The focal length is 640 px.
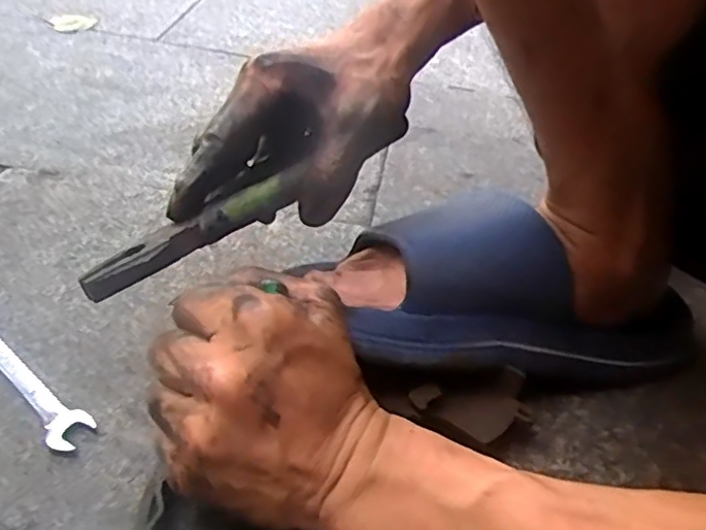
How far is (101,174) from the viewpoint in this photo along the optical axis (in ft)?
1.711

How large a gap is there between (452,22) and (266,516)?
28.8 centimetres

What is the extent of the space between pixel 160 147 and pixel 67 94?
0.460 feet

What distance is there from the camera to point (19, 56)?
26.89 inches

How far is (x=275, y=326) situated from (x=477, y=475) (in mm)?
94

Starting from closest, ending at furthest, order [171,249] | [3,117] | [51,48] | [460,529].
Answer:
[460,529] → [171,249] → [3,117] → [51,48]

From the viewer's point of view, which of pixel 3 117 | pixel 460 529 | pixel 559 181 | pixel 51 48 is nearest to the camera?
pixel 460 529

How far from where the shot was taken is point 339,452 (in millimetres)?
253

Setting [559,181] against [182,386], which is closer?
[182,386]

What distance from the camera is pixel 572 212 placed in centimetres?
35.1

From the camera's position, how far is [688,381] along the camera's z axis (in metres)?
0.417

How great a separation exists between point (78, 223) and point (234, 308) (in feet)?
0.916

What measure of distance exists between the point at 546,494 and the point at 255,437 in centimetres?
10.8

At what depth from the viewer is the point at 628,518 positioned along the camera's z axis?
0.718 ft

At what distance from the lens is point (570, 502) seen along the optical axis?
228mm

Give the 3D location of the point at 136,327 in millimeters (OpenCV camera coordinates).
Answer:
(-136, 39, 398)

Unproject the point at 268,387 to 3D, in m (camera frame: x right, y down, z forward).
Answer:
(-0.032, 0.046, 0.237)

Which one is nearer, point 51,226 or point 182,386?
point 182,386

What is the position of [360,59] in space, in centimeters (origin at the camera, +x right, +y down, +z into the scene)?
(0.4, -10.8, 33.6)

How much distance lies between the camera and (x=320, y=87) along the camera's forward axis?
0.323 metres

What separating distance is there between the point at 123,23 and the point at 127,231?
424 mm

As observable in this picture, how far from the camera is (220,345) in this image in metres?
0.243
